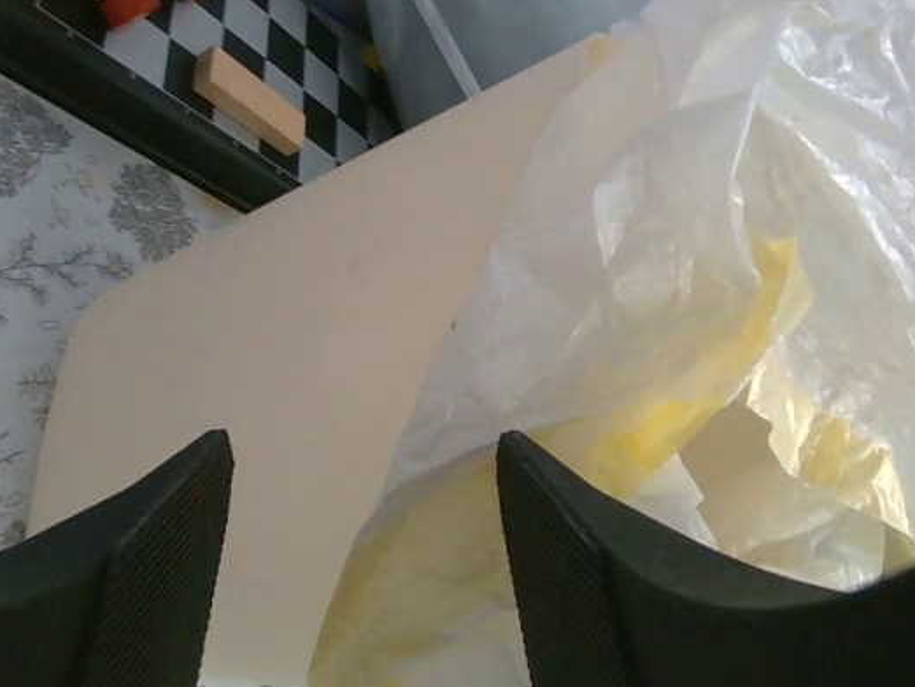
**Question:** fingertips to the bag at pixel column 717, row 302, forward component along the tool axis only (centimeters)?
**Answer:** 3.0 cm

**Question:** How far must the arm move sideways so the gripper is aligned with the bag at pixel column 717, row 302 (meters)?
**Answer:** 0.076 m to the right

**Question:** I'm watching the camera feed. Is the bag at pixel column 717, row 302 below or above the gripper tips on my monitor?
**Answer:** above

